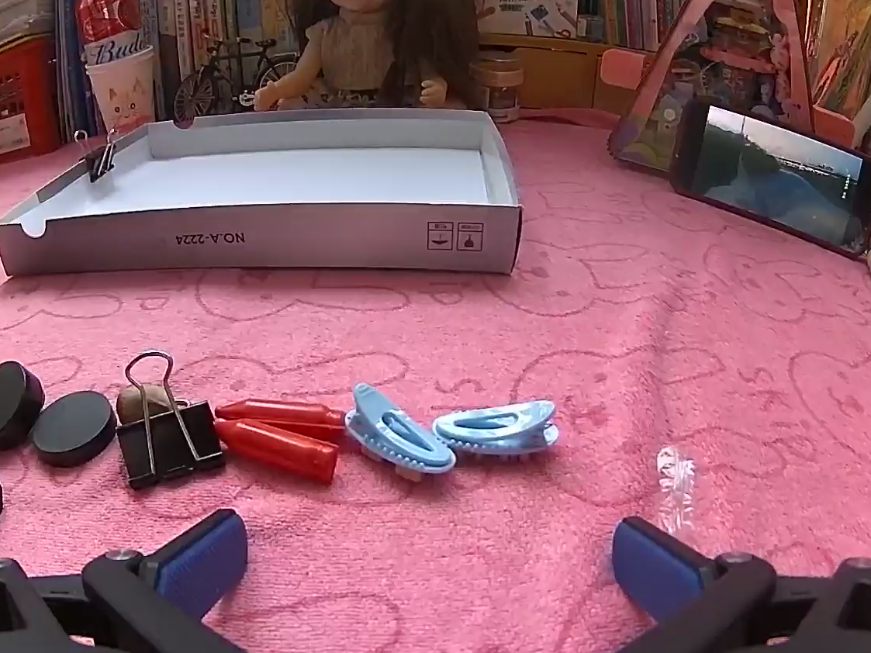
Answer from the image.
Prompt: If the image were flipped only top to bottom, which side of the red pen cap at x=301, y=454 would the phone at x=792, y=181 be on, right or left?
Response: right

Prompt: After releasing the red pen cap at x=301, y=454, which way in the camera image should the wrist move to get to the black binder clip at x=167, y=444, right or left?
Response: left

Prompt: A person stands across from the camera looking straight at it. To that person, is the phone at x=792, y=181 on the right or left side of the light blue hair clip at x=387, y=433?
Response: left

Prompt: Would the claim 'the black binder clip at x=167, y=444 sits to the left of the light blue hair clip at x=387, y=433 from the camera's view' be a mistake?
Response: no

